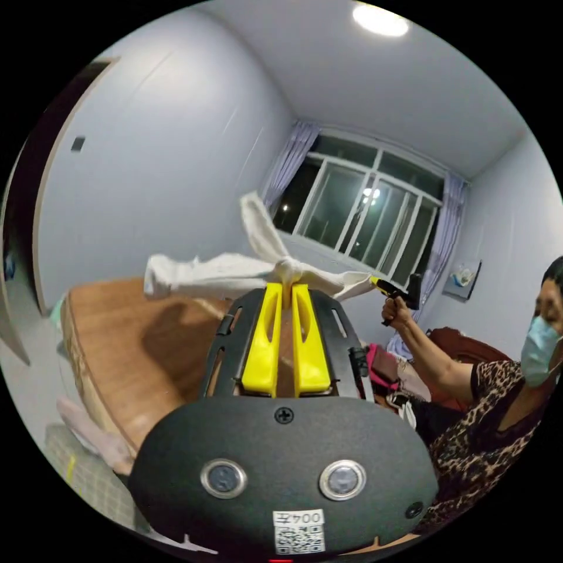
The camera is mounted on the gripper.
If I'm looking through this camera, how far away is pixel [371, 334] in feet? Round it. Say it as you would aloud.
Answer: Eight feet.
Now determine: pixel [138, 239] or pixel [415, 235], which is farther from the camera?
Answer: Pixel [415, 235].
4 feet: is pixel [306, 183] farther than that from the camera? Answer yes or no.
Answer: Yes.
What is the direct line distance between pixel [294, 237] and pixel [348, 262] in feet? Round it. Say it as you would aloud.
Answer: Three feet.
Checking: how far is pixel [294, 237] from my camera right now in feet? Round it. Say it as you would aloud.
Answer: Nine feet.
what's the real distance pixel [306, 183] to pixel [138, 239]
Give it in feet. Round it. Say it as you would aloud.
Answer: Nine feet.
Along the viewing direction, how far away is pixel [138, 284] in feet? Round it. Say it as you would aloud.
Answer: Three feet.
Pixel [348, 262] is how far from the camera in feet? Round it. Say it as you would aloud.
Answer: Eight feet.
